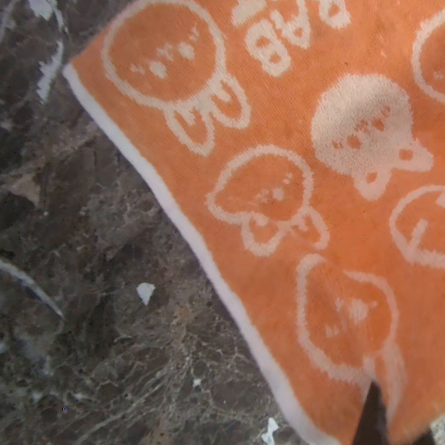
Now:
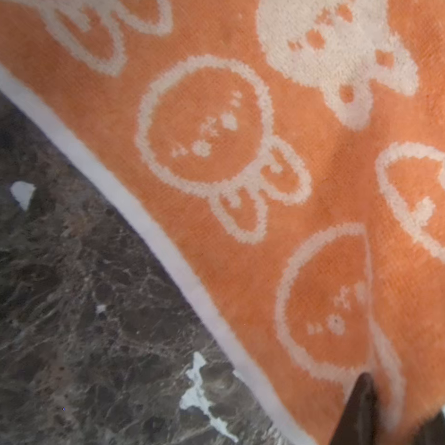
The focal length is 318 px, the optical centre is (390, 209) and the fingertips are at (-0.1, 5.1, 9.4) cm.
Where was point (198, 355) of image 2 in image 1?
[272, 420]
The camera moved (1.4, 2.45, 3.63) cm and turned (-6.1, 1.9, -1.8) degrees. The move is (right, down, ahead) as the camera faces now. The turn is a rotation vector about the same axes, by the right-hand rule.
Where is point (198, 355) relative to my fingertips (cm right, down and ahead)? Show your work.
Match in image 1: (272, 420)
Lens distortion: small
Without the rotation = (272, 420) rotated by (6.1, -1.9, 1.8) degrees = (262, 373)
Disparity in x = 262 - 198 = 64 px
Pixels from centre = 262 - 390 = -128 px
Depth = (focal length * move right - pixels from centre * move ahead) / disparity = (318 * 1.4 - (-128) * 3.63) / 64 = (445.2 - (-464.64)) / 64 = 909.84 / 64 = 14.2 cm
Right of the camera: about -8.6 cm
Down from the camera: about 6.1 cm
Offset = (right, down, depth) - fingertips = (-8.6, 6.1, 14.2) - (-0.1, 5.1, 9.4) = (-8.5, 1.0, 4.8) cm
Between the fingers? no
